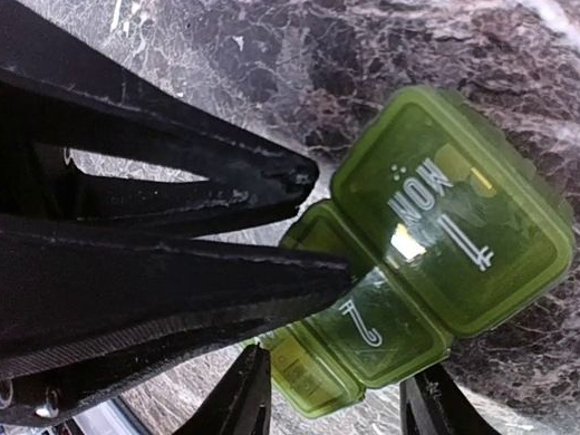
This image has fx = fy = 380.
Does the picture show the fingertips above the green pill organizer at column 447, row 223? No.
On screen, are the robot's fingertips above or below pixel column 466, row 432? Above.
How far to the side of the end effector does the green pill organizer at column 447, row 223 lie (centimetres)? Right by 2.0 cm.
